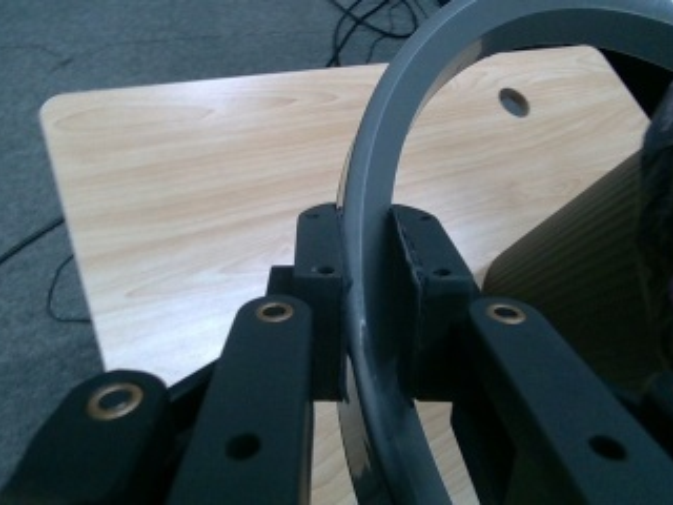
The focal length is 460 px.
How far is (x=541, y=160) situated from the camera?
58.3 centimetres

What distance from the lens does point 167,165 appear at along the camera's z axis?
16.28 inches

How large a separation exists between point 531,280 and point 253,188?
0.866 feet

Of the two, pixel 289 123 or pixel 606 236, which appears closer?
pixel 606 236

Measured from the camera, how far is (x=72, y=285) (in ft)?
3.034

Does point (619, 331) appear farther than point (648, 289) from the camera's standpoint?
Yes

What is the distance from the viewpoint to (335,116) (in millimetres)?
501

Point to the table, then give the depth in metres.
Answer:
(205,179), 0.420 metres

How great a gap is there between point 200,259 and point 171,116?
151mm

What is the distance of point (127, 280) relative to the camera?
14.23 inches

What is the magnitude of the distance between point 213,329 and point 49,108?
0.809ft

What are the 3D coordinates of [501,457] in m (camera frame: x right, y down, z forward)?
(0.025, 0.031, 0.069)

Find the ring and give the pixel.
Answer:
[383, 211]

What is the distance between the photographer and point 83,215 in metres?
0.372

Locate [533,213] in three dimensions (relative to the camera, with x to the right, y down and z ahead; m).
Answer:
(0.232, -0.046, 0.538)

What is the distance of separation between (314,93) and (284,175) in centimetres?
11.9

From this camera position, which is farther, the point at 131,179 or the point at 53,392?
the point at 53,392

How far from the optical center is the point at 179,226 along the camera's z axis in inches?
15.51

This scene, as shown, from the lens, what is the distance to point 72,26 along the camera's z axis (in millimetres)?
1182
